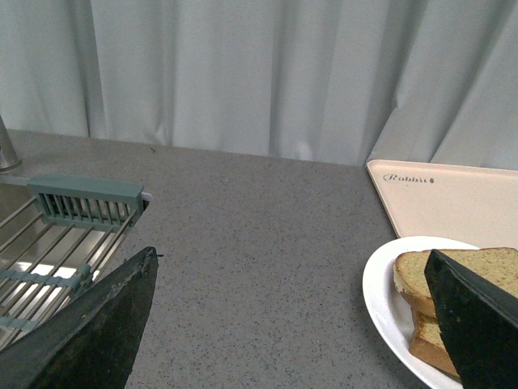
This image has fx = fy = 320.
To reach the plate located at (381, 283), the hand has to go right.
As shown by the wrist cam, the gripper reaches the plate located at (381, 283) in aim by moving down.
The axial distance from the jaws to the plate located at (381, 283) is 7.6 inches.
